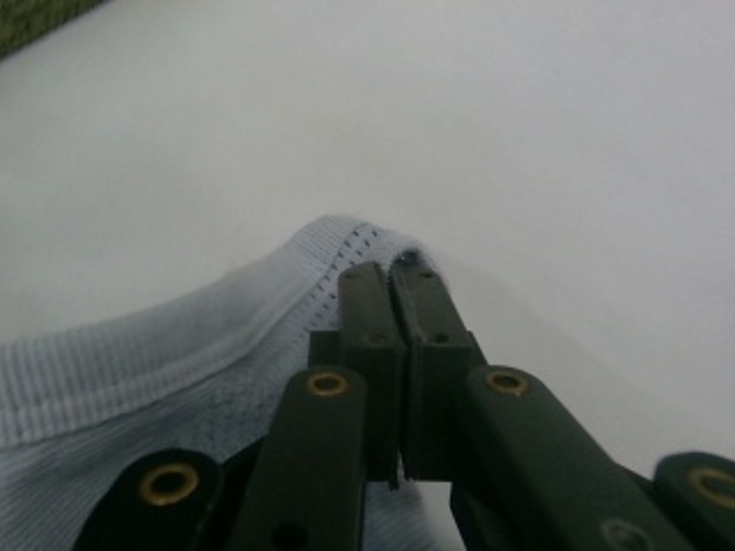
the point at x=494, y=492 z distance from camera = 6 cm
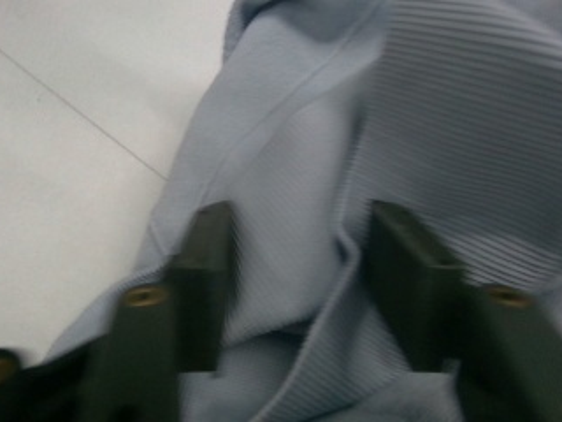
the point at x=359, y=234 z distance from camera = 10 cm
